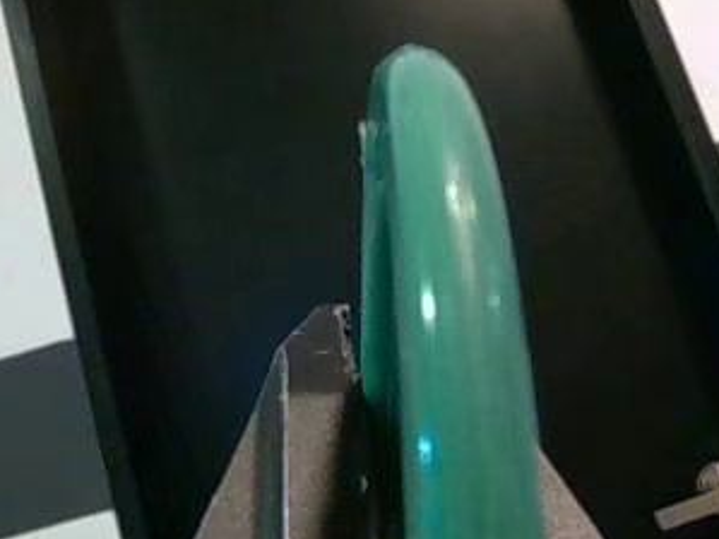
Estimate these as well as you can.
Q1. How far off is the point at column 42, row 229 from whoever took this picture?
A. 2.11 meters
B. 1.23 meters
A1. B

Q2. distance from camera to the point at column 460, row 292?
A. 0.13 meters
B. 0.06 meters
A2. B

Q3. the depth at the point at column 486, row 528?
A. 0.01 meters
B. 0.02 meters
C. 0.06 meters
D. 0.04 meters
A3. C

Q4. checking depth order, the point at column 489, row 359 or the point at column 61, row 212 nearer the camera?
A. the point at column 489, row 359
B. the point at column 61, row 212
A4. A

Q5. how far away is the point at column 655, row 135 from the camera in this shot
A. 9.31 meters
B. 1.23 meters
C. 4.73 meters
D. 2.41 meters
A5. B

